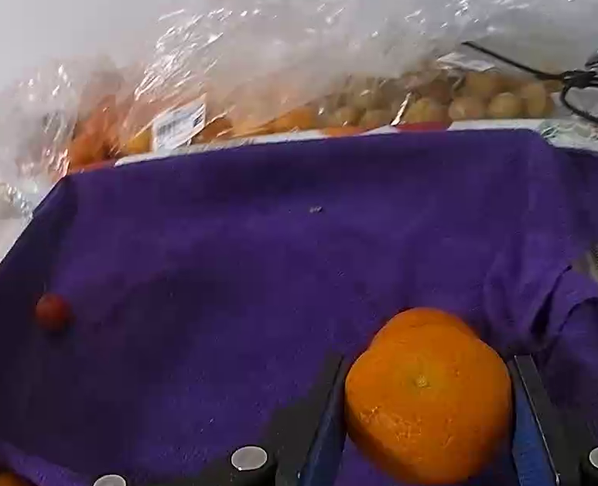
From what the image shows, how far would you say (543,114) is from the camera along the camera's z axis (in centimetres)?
27.1

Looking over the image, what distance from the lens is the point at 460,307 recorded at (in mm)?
187

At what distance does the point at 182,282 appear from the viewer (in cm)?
25.7

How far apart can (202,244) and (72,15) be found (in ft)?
1.09

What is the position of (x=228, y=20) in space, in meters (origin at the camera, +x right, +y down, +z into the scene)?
(-0.065, -0.175, 0.354)

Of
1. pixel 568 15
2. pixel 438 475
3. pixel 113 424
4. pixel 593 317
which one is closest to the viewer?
pixel 438 475

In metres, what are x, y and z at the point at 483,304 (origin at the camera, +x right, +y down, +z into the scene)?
(0.075, 0.026, 0.185)

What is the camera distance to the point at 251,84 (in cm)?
34.2

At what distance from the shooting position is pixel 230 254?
26.2 centimetres

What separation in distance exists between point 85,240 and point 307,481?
28.8 cm

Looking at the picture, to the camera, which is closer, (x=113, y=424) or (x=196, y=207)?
(x=113, y=424)

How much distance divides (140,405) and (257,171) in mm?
148

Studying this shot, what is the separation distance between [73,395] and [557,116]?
319 millimetres

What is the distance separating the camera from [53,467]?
15.0 cm

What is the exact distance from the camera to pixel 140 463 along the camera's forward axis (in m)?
0.18

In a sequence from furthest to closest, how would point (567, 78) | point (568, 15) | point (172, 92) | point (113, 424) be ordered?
point (172, 92) > point (567, 78) > point (568, 15) > point (113, 424)

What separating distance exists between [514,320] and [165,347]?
0.526 feet

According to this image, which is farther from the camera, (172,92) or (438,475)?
(172,92)

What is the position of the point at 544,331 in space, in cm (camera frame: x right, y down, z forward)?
(8.2, 3.1, 14.5)

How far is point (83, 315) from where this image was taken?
262mm

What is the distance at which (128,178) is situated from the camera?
31.7cm

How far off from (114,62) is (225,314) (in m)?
0.33

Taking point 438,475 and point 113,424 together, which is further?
point 113,424
